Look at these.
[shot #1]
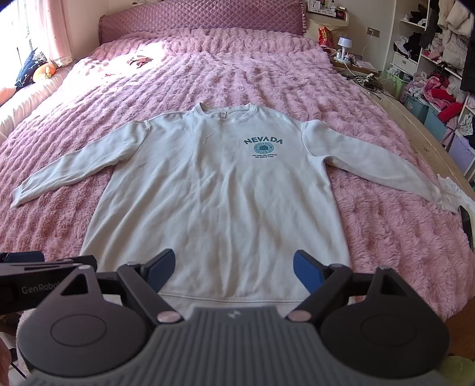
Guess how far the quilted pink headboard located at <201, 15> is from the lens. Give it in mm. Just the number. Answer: 1533
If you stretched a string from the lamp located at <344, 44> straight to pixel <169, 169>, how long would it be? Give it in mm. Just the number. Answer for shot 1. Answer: 1644
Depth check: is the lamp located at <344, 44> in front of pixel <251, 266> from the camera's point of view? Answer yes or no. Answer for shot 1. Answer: No.
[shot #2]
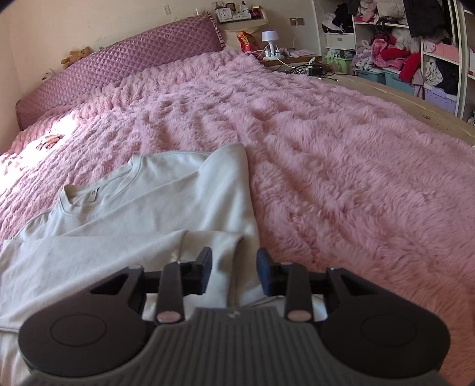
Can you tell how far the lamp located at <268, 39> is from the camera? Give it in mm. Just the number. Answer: 1095
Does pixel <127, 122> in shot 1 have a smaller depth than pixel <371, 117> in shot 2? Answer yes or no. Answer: No.
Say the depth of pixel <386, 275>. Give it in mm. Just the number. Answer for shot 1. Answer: 72
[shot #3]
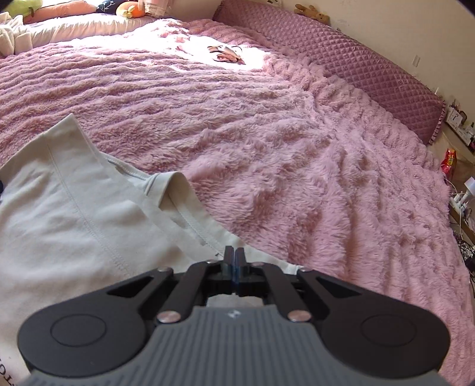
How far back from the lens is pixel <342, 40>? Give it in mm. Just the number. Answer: 1159
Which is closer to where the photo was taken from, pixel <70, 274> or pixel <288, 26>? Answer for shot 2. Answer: pixel <70, 274>
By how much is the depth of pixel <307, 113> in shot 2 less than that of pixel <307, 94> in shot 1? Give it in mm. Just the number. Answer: 415
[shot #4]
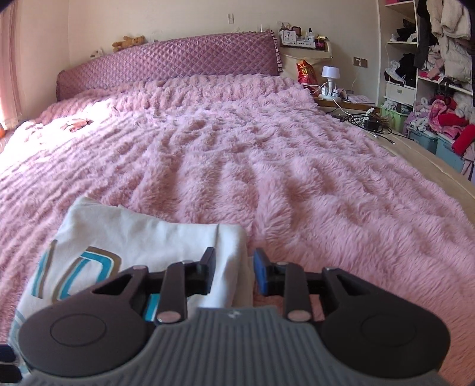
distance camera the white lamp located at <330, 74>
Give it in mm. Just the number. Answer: 1012
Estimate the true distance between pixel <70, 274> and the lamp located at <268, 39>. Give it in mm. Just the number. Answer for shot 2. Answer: 1458
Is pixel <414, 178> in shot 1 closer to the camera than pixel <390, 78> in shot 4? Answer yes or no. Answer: Yes.
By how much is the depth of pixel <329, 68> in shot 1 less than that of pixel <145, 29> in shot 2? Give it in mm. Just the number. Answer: 285
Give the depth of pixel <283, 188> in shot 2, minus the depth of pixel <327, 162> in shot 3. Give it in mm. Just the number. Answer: -198
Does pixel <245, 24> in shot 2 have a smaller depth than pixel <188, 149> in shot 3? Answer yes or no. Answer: No.
